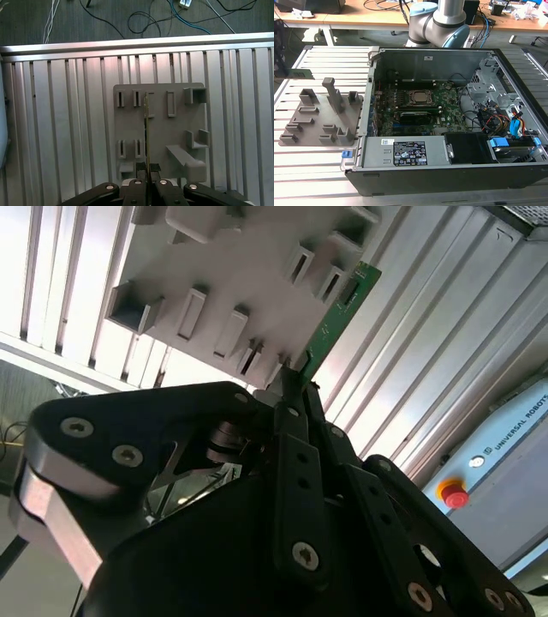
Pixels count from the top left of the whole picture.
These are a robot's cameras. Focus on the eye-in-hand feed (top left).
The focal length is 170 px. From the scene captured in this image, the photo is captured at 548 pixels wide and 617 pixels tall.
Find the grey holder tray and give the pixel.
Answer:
[171, 129]

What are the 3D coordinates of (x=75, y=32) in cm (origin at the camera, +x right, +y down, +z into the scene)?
(-43.5, -51.9, 119.8)

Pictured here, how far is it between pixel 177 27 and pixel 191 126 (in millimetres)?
1054

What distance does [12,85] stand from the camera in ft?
1.233

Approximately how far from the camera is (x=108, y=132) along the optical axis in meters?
0.387

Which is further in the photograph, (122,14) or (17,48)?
(122,14)

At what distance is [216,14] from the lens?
1.232 metres

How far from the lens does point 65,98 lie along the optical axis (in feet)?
1.251

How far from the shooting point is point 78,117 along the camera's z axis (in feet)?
1.257

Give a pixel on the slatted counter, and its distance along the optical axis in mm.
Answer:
(64, 129), 381 mm

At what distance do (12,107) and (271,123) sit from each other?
60.1 cm

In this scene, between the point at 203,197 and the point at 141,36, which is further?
the point at 141,36

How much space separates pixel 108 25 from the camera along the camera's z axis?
1.206 metres

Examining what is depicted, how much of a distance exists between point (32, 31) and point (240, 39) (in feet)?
4.336

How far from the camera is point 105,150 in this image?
385mm

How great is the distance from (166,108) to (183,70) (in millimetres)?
98

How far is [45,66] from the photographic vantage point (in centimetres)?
37.9

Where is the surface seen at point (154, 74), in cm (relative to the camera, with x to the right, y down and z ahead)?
(4.3, -7.3, 39.3)

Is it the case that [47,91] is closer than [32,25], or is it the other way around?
[47,91]
